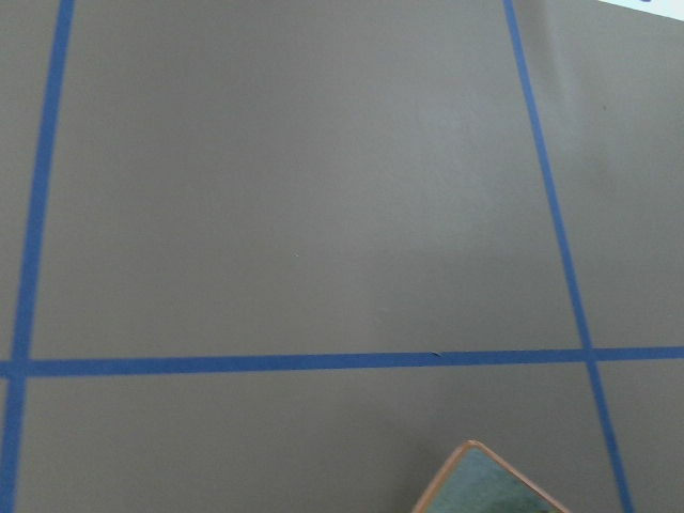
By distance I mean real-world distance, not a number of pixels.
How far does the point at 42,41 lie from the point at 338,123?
0.733ft

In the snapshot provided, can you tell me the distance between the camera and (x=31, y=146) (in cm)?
33.0

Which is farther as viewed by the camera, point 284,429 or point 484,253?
point 484,253

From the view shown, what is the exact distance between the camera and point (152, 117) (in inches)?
14.20

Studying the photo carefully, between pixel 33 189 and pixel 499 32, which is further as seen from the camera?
pixel 499 32

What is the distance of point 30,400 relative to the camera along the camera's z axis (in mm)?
283

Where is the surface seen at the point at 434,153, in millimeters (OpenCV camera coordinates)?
(78, -89, 421)

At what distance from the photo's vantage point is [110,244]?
32.3cm

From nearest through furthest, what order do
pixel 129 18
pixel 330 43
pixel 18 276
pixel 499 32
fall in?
1. pixel 18 276
2. pixel 129 18
3. pixel 330 43
4. pixel 499 32

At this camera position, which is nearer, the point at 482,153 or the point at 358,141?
the point at 358,141

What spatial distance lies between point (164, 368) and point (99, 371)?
0.04 meters

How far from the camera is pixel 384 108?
1.385ft

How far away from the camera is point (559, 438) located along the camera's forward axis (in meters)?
0.37

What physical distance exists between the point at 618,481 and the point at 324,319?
0.823 feet

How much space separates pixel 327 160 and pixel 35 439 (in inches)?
10.45

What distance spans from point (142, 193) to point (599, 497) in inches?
15.35

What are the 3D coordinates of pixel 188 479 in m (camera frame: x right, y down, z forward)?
(-0.090, 0.130, 0.292)

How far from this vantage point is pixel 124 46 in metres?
0.37

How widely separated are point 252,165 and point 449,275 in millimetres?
172

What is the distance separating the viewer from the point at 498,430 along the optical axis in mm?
355

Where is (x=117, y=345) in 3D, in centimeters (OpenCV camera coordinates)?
(-13.8, 5.4, 30.5)

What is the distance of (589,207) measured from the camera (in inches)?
17.70

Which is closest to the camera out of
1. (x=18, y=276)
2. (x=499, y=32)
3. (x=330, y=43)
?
(x=18, y=276)
